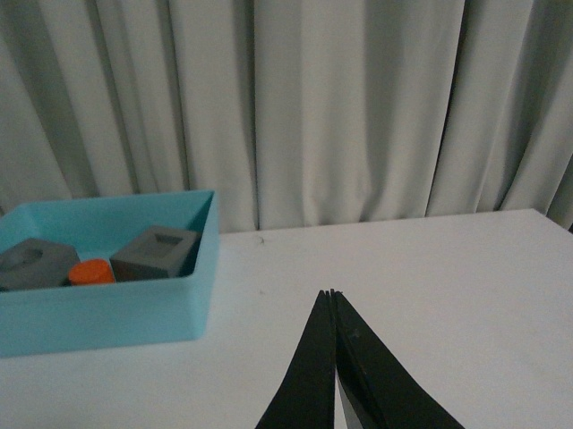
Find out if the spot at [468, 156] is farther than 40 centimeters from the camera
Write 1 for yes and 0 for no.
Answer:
1
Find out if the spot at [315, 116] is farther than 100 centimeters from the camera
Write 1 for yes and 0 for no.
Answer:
0
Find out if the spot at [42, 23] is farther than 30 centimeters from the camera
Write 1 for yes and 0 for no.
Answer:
1
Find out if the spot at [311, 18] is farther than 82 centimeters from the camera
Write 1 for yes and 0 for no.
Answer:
0
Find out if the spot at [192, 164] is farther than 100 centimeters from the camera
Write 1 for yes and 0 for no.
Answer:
0
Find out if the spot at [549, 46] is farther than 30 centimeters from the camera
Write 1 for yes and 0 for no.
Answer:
1
